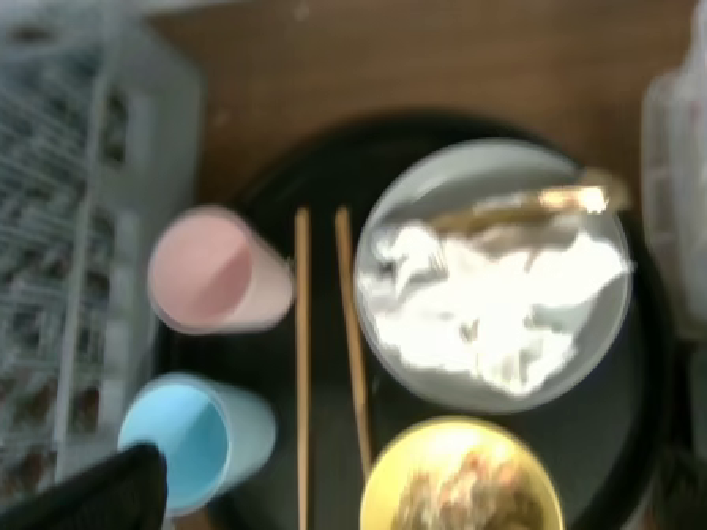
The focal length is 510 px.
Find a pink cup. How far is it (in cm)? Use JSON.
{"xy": [218, 275], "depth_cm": 35.4}
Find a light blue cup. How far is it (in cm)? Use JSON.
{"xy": [201, 418], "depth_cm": 34.8}
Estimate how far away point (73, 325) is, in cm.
32.7
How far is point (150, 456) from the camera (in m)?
0.09
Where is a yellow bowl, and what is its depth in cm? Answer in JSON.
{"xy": [433, 447], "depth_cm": 32.3}
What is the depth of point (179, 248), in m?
0.34
